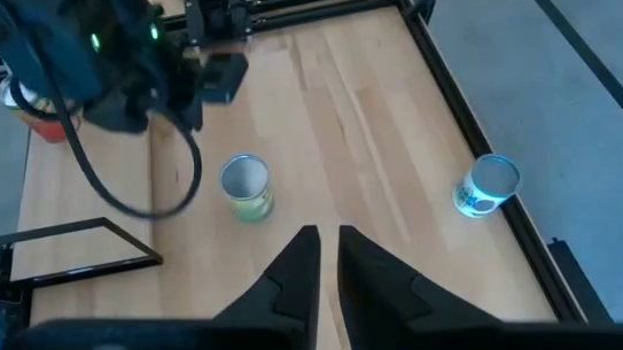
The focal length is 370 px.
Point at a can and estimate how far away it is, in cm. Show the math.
Location: (243, 173)
Edges: (225, 193), (269, 182)
Span in pixels = √((269 − 225)² + (193 − 182)²) = 45 px
Actual span ≈ 6.0 cm
Depth = focal length × actual span / span in pixels = 370 × 6.0 / 45 = 49.3 cm
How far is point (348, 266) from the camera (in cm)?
8.7
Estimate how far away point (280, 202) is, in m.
0.59
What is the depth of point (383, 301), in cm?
6.5
